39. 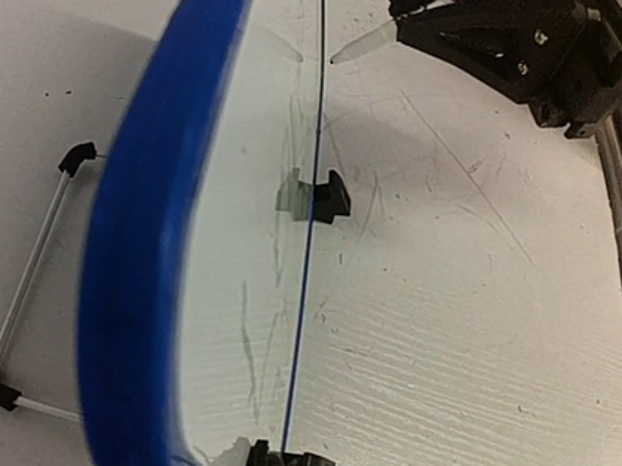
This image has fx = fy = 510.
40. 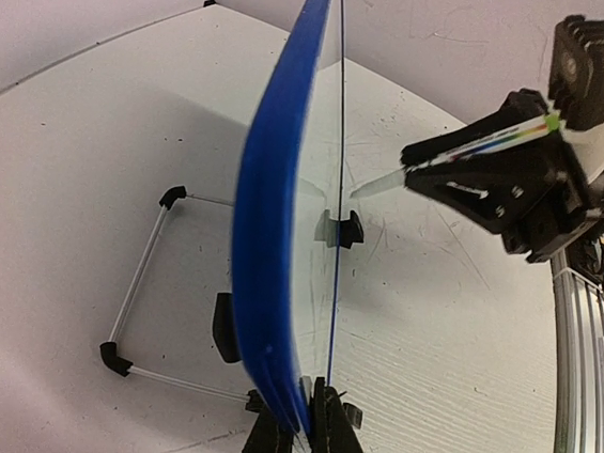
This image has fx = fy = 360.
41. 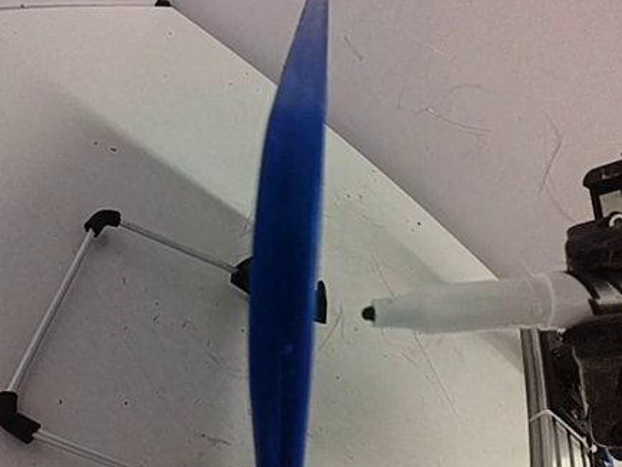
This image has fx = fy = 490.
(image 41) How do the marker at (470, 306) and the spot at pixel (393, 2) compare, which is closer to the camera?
the marker at (470, 306)
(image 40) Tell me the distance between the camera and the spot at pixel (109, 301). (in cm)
23.0 centimetres
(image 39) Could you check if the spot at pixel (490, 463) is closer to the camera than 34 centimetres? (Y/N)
Y
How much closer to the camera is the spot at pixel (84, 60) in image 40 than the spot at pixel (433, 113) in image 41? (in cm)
28.6 centimetres
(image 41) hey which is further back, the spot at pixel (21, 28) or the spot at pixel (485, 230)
the spot at pixel (485, 230)
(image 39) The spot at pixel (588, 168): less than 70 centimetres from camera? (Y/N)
Y
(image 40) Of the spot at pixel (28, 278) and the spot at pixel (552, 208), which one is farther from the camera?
the spot at pixel (28, 278)
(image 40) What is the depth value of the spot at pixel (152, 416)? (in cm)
19.4 centimetres
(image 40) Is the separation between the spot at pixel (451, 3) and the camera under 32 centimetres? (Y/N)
N
